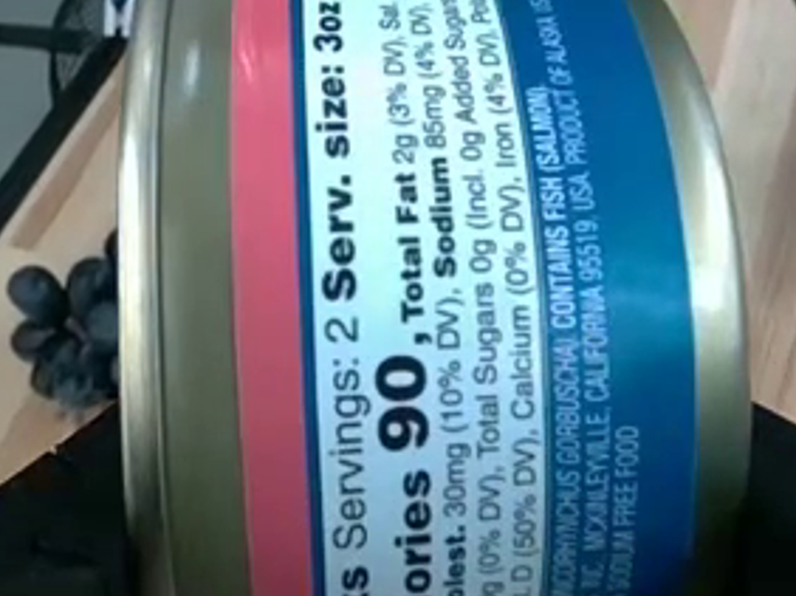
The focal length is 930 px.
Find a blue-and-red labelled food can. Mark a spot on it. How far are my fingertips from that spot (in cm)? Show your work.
Where the fingertips would meet: pixel (428, 381), depth ≈ 10.9 cm
Blue-and-red labelled food can: pixel (441, 410), depth ≈ 6.1 cm
Forward = object depth - fingertip depth = 6.1 - 10.9 = -4.8 cm
Right of the fingertips ≈ -0.4 cm
Down from the fingertips ≈ -0.6 cm
Distance = √(forward² + right² + down²) = √((-4.8)² + (-0.4)² + (-0.6)²) = 4.9 cm
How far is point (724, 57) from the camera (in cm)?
35.4
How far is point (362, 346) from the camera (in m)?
0.06
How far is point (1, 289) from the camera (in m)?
0.38
